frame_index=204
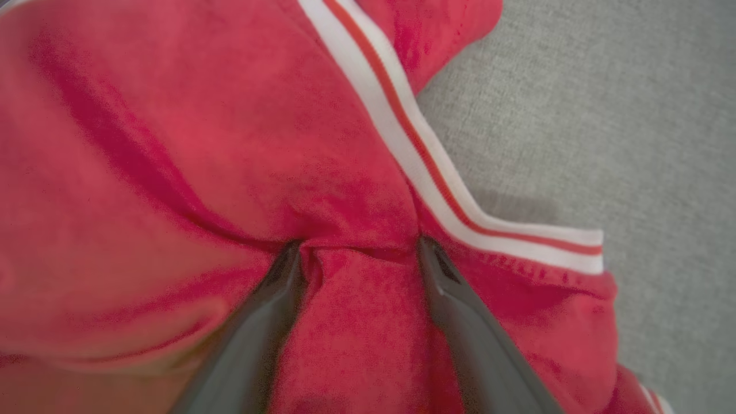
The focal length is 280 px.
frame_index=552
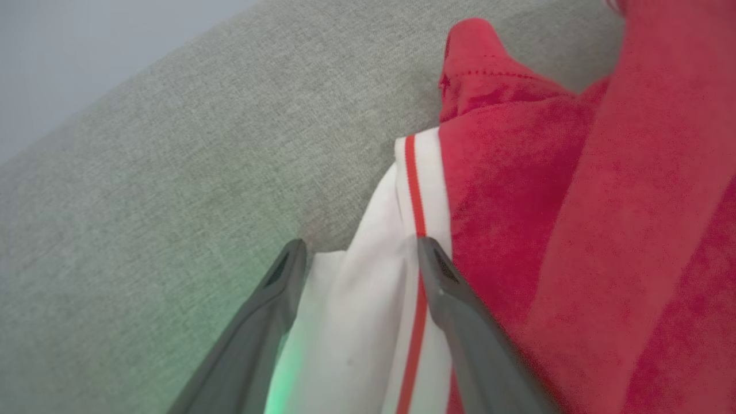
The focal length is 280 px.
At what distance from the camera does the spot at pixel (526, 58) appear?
The spot at pixel (526, 58) sits about 5.5 inches away.
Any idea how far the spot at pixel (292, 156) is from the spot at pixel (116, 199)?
About 3.6 inches.
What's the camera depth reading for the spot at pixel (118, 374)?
4.3 inches or so.
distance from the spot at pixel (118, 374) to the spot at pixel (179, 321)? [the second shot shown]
roughly 1.3 inches
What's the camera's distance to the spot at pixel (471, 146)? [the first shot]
I'd estimate 4.2 inches.
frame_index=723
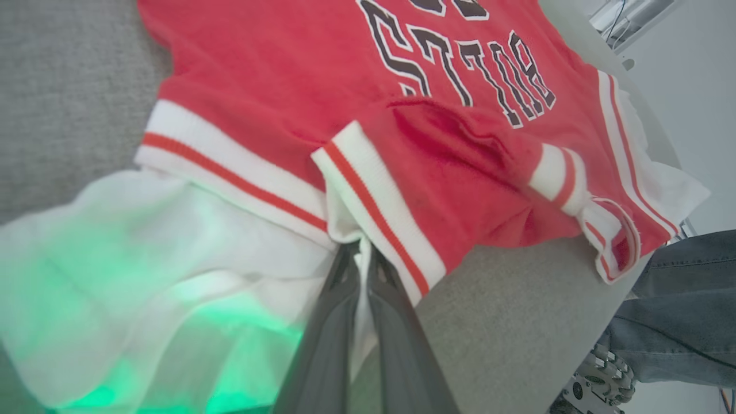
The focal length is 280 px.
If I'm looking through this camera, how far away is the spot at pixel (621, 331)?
21.1 inches.
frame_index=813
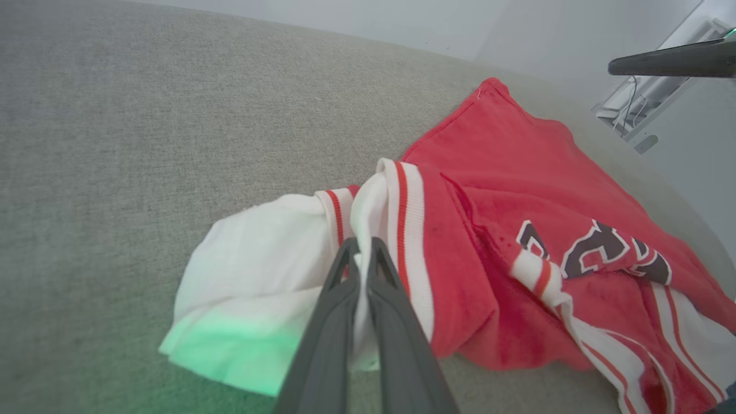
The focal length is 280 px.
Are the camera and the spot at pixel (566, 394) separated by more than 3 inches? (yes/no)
yes
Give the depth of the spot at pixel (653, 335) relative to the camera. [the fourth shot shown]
Close to 6.8 inches.
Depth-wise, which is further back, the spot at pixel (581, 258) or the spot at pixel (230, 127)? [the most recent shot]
The spot at pixel (581, 258).
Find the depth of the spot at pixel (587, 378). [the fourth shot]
The spot at pixel (587, 378) sits about 5.4 inches away.
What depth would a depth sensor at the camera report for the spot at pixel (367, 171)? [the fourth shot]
It's roughly 6.4 inches from the lens.
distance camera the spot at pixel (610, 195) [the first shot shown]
4.1 inches or so.
